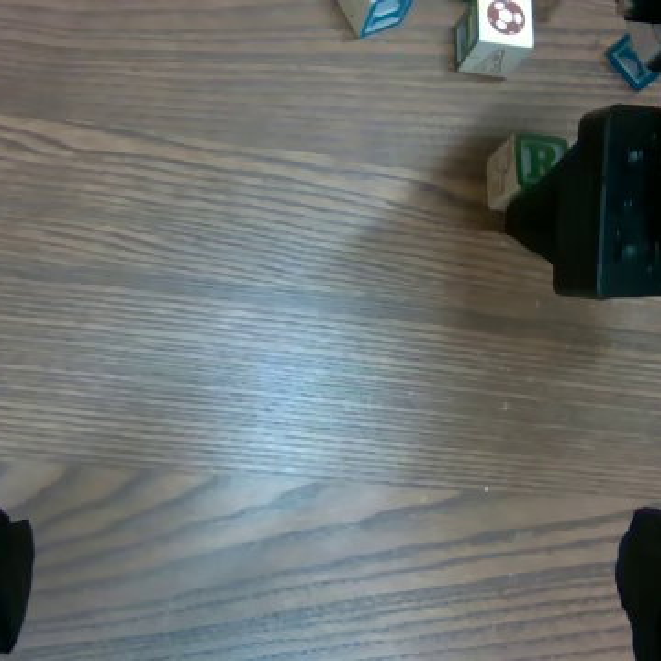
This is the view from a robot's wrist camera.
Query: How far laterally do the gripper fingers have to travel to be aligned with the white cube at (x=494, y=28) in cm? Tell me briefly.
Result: Probably 9.9 cm right.
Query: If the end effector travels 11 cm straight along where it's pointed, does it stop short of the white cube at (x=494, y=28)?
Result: Yes
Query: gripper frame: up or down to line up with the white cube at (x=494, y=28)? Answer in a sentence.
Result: The gripper should go up.
